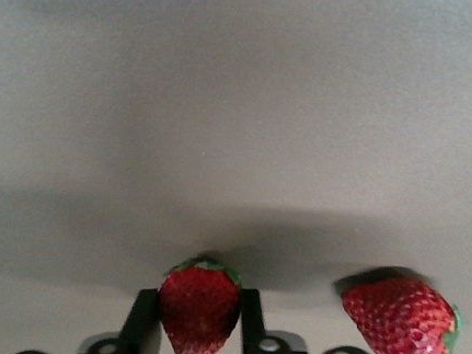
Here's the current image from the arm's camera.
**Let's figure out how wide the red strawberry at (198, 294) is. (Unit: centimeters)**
2.8

